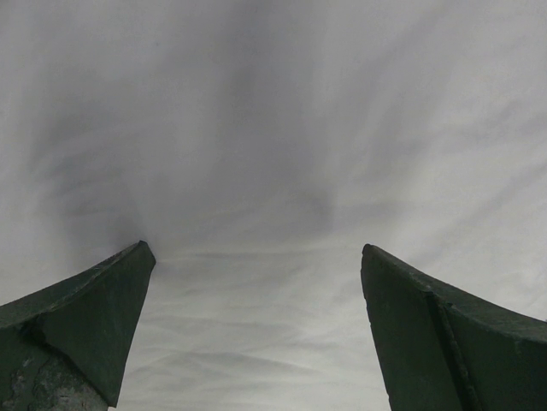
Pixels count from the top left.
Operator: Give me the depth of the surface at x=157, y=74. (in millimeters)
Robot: around 127 mm
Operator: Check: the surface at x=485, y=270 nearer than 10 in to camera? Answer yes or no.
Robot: yes
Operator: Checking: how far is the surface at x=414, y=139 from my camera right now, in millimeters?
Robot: around 169 mm
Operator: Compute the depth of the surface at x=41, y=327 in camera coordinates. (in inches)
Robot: around 2.8 in
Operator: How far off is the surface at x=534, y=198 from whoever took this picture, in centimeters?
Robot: around 20.6 cm
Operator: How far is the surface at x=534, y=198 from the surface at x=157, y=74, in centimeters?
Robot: around 20.3 cm
